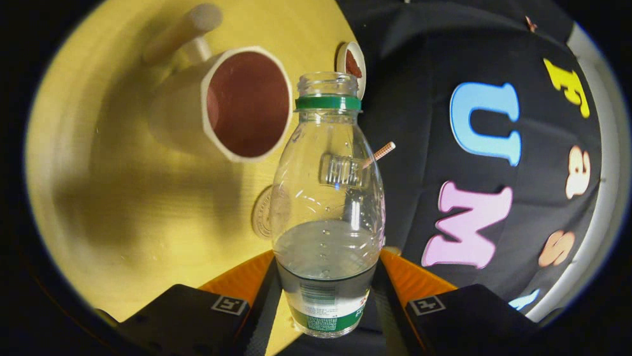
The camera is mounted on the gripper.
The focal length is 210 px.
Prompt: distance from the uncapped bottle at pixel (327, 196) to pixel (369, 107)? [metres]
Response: I'd say 0.69 m.

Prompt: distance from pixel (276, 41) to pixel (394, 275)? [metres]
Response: I'd say 0.35 m.

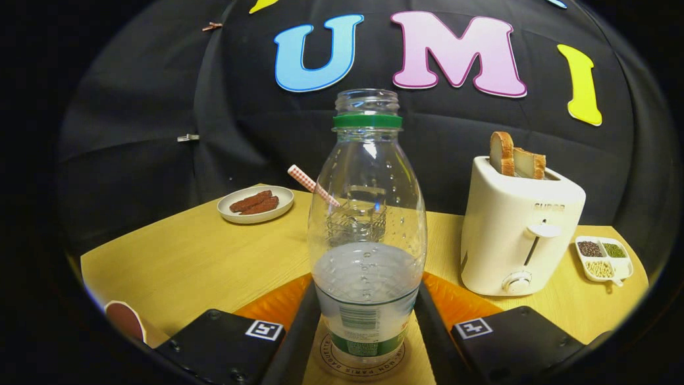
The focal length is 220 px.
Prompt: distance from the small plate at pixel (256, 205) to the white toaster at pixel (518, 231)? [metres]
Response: I'd say 0.51 m.

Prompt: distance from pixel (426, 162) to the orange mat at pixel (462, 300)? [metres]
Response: I'd say 0.45 m.

